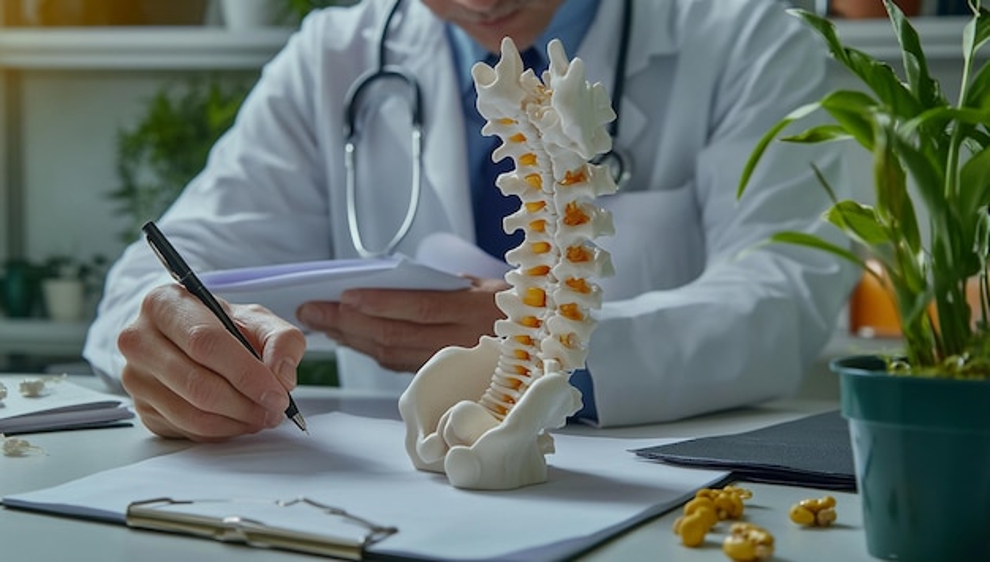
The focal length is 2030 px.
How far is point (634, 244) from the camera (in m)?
1.56
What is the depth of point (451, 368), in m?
1.04
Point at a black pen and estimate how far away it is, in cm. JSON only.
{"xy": [204, 296], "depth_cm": 114.9}
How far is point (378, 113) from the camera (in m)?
1.64
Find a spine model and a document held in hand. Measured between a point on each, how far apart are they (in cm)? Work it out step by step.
Spine model: pixel (544, 282), depth: about 101.0 cm
Document held in hand: pixel (323, 282), depth: about 124.4 cm
Offset across the image: about 13.0 cm
Depth offset = 124.4 - 101.0 = 23.4 cm
Straight-line distance = sqrt(offset across the image^2 + depth offset^2) = sqrt(13.0^2 + 23.4^2) = 26.8 cm
